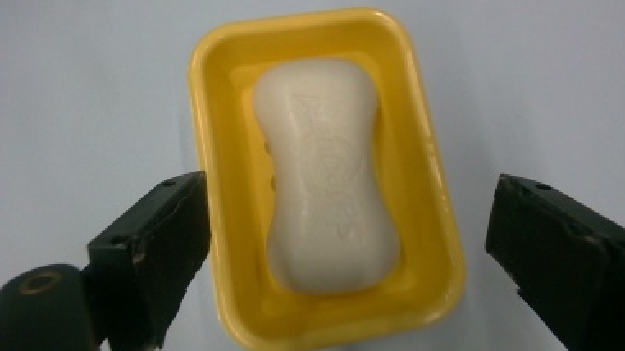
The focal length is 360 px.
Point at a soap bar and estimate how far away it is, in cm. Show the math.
Pixel: (333, 246)
Edge pixels: (316, 60), (336, 292)
Apparent size = sqrt((336 - 316)^2 + (292 - 60)^2) = 233 px
Real size: about 8.8 cm
Distance from the camera = focal length * real size / apparent size = 360 * 8.8 / 233 = 13.6 cm
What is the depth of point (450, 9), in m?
0.19
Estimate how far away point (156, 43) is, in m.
0.18
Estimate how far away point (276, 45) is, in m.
0.15
